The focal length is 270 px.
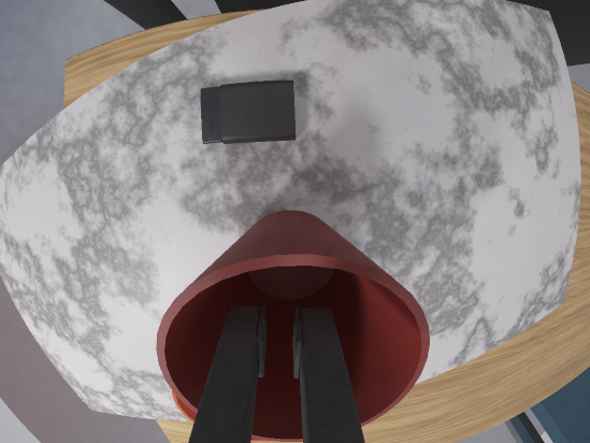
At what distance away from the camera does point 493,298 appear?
0.624 feet

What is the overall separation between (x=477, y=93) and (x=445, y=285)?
0.145 meters

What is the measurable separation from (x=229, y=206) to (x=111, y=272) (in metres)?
0.114

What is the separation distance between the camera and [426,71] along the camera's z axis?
0.139m

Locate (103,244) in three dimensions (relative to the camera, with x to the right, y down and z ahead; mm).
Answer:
(-144, 18, 164)

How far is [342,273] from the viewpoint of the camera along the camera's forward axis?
156 millimetres

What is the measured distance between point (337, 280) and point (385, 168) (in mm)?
75

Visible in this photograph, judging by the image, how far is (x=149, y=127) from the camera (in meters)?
0.143

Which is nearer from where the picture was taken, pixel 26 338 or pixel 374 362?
pixel 374 362

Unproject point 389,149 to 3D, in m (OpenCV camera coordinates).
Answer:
(0.059, -0.044, 0.153)

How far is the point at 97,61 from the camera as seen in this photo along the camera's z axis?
4.97 inches

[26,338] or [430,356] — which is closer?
[430,356]

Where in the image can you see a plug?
(248, 112)

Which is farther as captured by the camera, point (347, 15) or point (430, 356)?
point (430, 356)

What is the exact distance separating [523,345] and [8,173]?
59.5cm

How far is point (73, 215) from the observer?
156 millimetres

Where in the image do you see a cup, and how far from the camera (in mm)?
[353, 299], 137 mm

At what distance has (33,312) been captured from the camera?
0.604ft

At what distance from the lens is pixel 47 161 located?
143 mm
